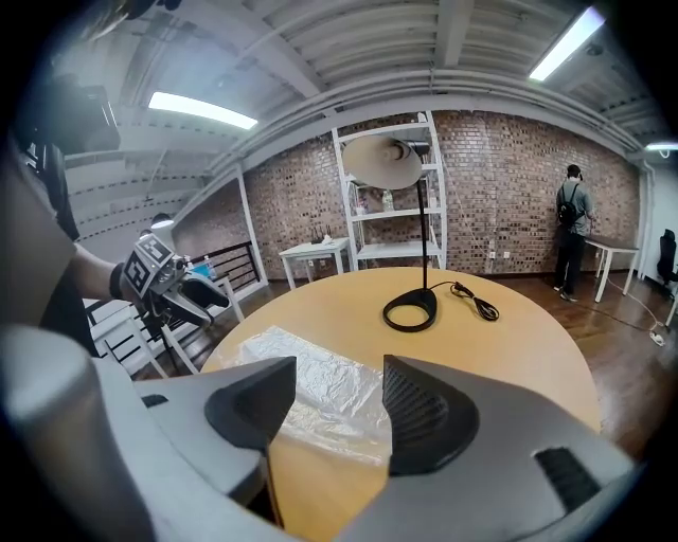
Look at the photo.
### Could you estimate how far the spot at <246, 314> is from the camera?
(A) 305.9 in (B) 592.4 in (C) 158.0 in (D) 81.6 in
D

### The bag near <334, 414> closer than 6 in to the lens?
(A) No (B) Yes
A

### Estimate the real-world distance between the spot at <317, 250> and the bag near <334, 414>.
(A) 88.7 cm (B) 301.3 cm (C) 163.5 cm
C

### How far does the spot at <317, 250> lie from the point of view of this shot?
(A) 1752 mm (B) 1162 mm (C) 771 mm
A

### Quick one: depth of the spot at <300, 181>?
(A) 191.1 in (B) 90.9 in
B

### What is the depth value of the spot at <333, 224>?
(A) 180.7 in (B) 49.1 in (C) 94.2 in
C

